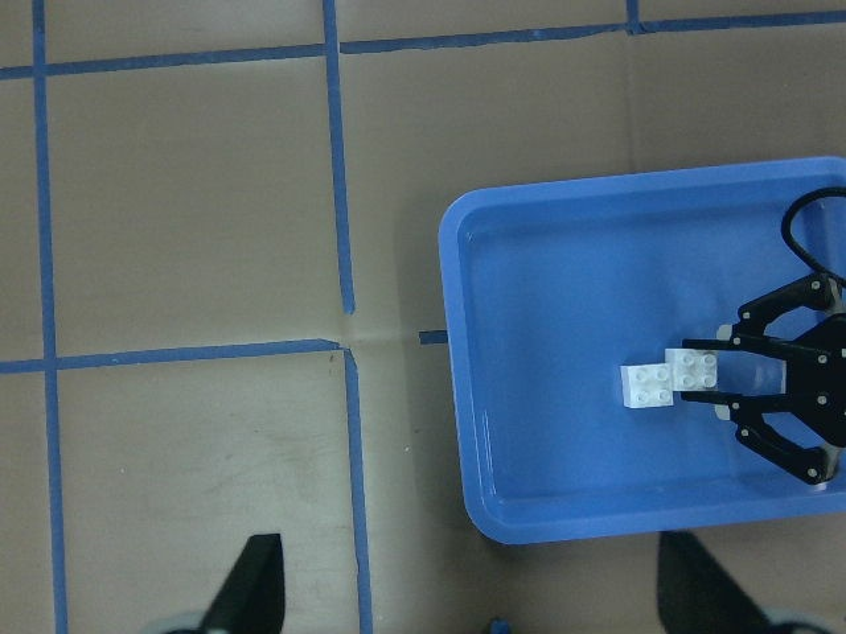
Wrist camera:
What's the spacing between the jaw tips and the tray @ [458, 396]?
Something like 29.7 centimeters.
